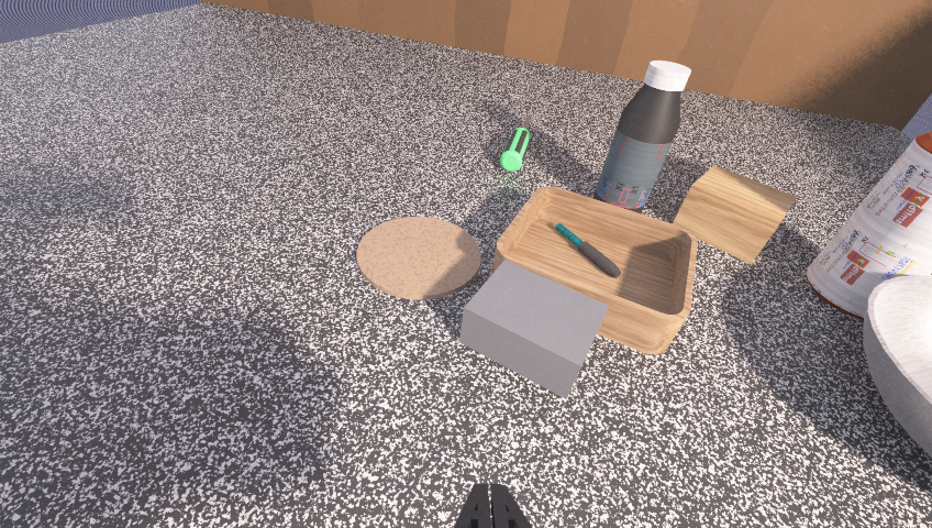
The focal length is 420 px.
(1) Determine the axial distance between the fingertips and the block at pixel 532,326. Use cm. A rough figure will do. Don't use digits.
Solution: eleven centimetres
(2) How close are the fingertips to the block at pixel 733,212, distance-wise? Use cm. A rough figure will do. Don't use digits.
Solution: thirty-two centimetres
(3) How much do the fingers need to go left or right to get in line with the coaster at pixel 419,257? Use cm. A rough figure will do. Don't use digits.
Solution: left four centimetres
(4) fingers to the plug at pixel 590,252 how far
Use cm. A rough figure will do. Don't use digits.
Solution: twenty-three centimetres
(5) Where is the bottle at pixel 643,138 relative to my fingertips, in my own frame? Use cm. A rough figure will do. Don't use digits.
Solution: right thirteen centimetres, then up fifteen centimetres, then forward twenty-two centimetres
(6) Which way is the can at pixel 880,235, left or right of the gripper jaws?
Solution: right
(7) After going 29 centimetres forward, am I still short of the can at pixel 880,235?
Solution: no
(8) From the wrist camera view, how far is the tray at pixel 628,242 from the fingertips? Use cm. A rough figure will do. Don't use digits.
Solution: twenty-seven centimetres
